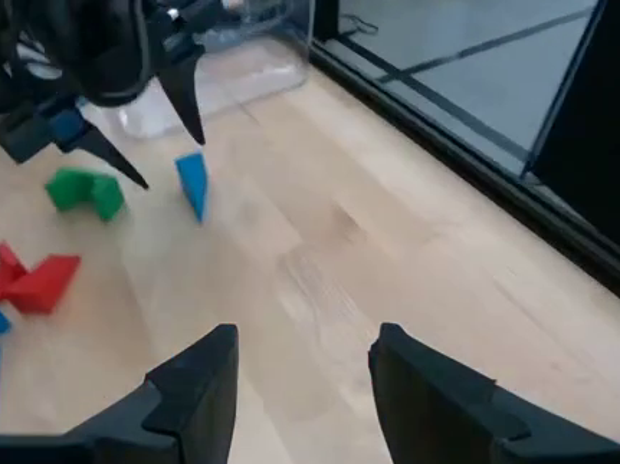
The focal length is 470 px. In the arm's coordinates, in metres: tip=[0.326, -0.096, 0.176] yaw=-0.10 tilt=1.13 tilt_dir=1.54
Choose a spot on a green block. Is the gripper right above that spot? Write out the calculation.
Green block: at (84, 193)
Going straight down, the gripper lands: below the picture
Error right in the picture ≈ -0.203 m
Error up in the picture ≈ 0.280 m
Picture right, in the arm's axes = (cos(yaw), sin(yaw)) = (cos(-0.10), sin(-0.10)) = (0.995, -0.100)
Picture up, in the arm's axes = (-sin(yaw), cos(yaw)) = (0.100, 0.995)
Move = error right × picture right + error up × picture up = -0.203 × (0.995, -0.100) + 0.280 × (0.100, 0.995) = (-0.174, 0.299) m
Goal = tip + move = (0.326, -0.096) + (-0.174, 0.299) = (0.152, 0.203) m
Distance to move = √((-0.174)² + 0.299²) = 0.346 m
Lined up (within 0.02 m)? 0.346 ≥ 0.02, so no
